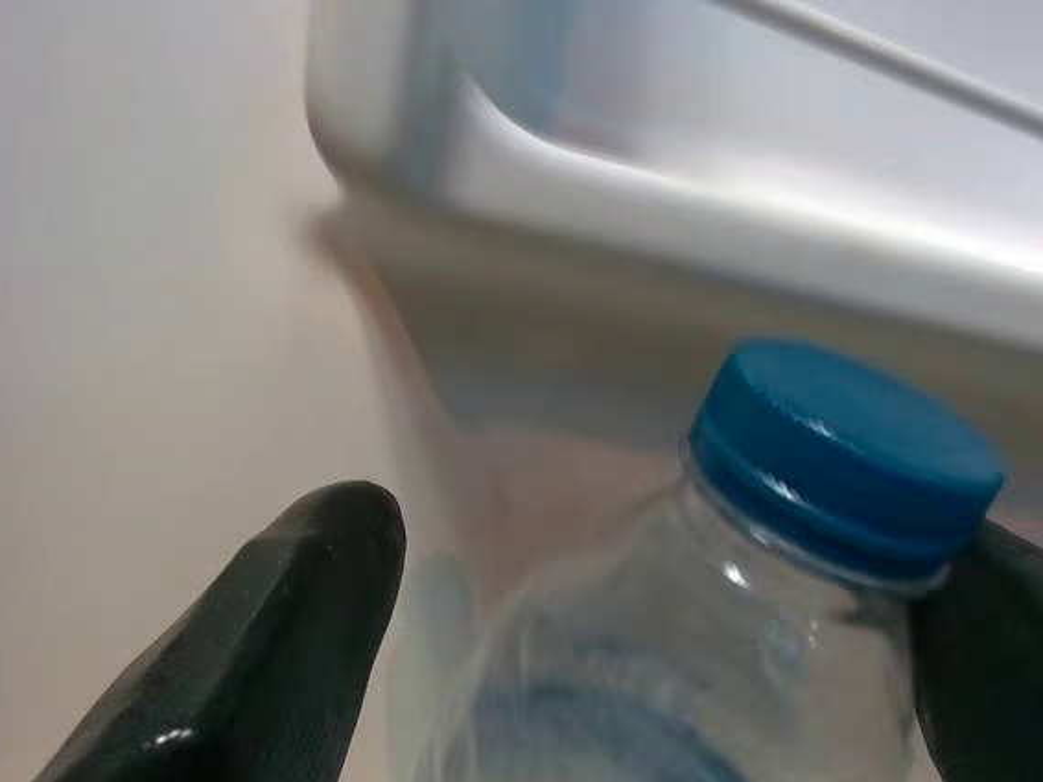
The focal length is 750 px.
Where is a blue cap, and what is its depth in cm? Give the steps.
Position in the image: (844, 447)
Opposite edges: (711, 387), (973, 530)
Apparent size = √((973 - 711)² + (530 - 387)²) = 298 px
Physical size ≈ 2.6 cm
Distance from the camera = focal length × physical size / apparent size = 750 × 2.6 / 298 = 6.5 cm
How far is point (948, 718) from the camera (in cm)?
8.1
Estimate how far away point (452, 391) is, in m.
0.13
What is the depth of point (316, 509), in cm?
7.7
